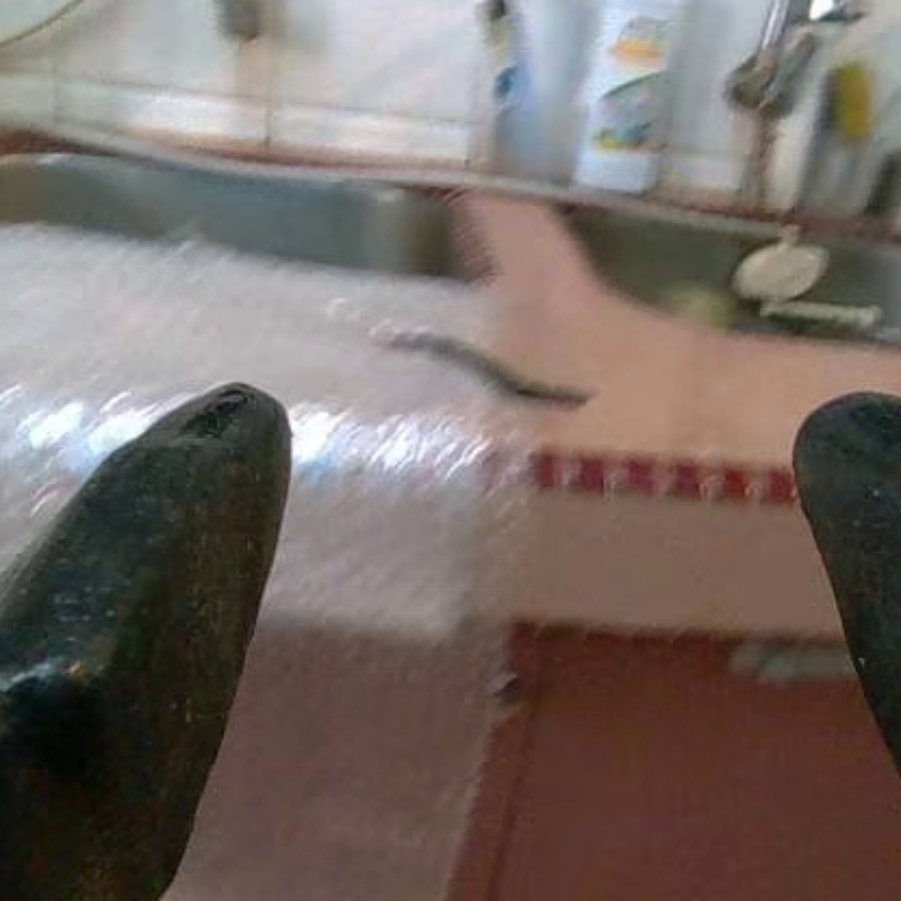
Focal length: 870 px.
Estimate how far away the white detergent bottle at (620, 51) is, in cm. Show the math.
Real size ≈ 7.2 cm
Edge pixels: (592, 47), (672, 59)
Size in pixels = √((672 - 592)² + (59 - 47)²) = 81 px
Distance from the camera = focal length · real size / size in pixels = 870 · 7.2 / 81 = 77.3 cm
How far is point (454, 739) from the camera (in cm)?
34.8
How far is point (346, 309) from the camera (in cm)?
40.8
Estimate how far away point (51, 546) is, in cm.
6.5
